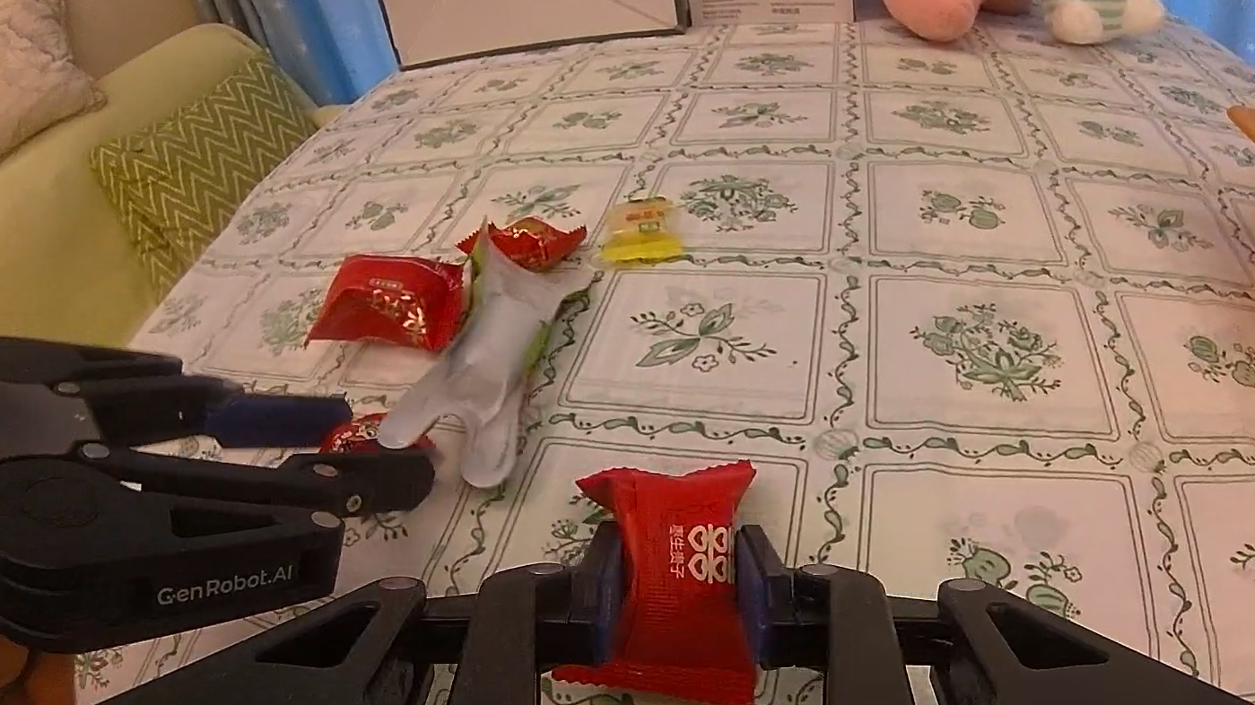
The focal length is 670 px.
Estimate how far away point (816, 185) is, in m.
0.295
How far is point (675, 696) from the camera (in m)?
0.130
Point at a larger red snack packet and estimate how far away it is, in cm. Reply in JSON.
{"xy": [678, 631], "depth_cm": 12.7}
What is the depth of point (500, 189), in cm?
33.7
